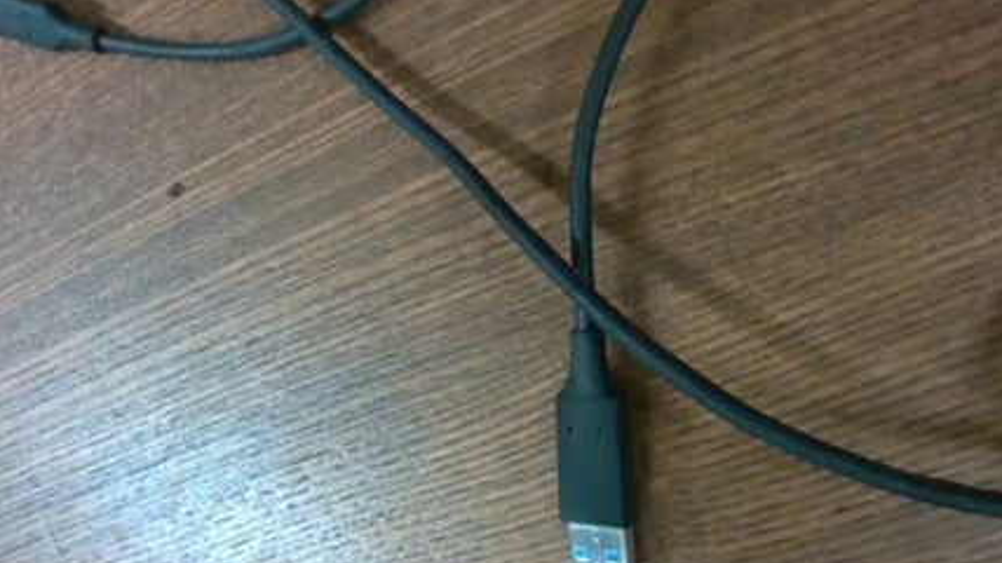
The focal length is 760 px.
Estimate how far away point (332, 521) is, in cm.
16.7
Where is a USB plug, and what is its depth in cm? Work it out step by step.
Position in the image: (594, 437)
Edges: (560, 461), (630, 458)
Apparent size = √((630 − 560)² + (461 − 458)²) = 70 px
Physical size ≈ 1.3 cm
Distance from the camera = focal length × physical size ÷ apparent size = 760 × 1.3 ÷ 70 = 14.1 cm
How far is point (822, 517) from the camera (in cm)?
14.0
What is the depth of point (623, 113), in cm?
15.3
